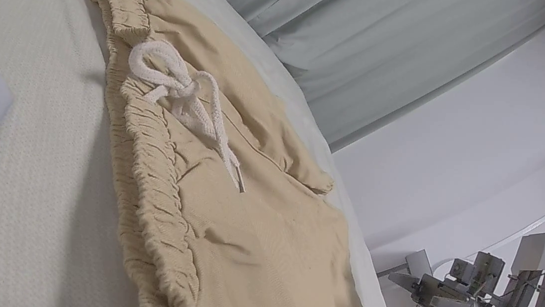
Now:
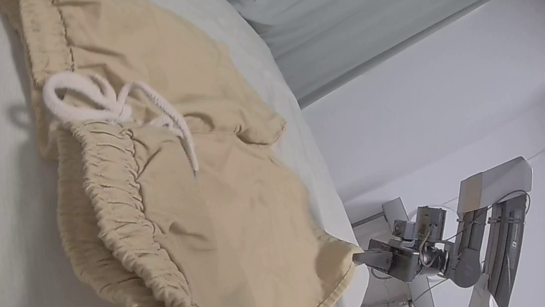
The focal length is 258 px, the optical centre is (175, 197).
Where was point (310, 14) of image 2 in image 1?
[345, 59]
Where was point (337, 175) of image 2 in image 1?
[362, 224]
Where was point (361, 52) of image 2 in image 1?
[392, 99]
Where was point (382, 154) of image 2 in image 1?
[408, 204]
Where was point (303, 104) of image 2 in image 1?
[332, 150]
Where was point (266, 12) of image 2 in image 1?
[303, 56]
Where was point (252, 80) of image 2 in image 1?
[296, 129]
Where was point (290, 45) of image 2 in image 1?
[323, 90]
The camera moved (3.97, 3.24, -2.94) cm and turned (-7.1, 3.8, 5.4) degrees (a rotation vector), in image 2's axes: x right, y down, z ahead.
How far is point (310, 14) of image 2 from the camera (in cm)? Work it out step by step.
Same point in image 1: (345, 59)
Lens distortion: too large to triangulate
Estimated depth ≈ 122.6 cm
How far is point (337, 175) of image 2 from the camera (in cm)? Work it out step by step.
Same point in image 1: (362, 224)
Lens distortion: too large to triangulate
Estimated depth ≈ 192.9 cm
